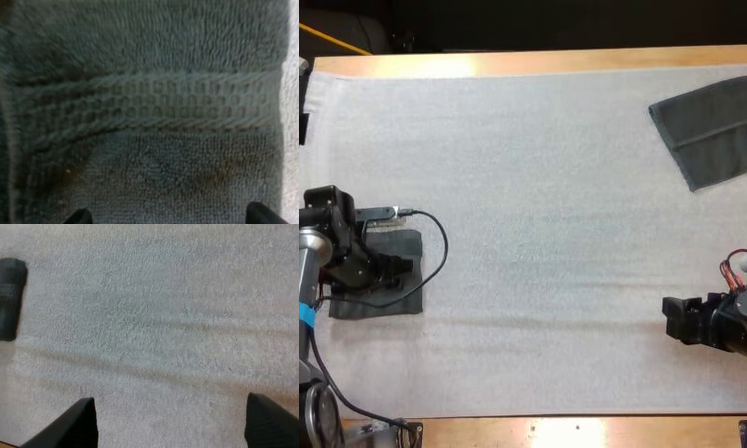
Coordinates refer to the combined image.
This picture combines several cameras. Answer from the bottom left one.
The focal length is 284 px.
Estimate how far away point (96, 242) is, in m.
0.509
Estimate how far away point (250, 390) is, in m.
0.342
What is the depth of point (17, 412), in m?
0.481
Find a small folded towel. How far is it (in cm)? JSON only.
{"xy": [11, 299], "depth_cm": 52.0}
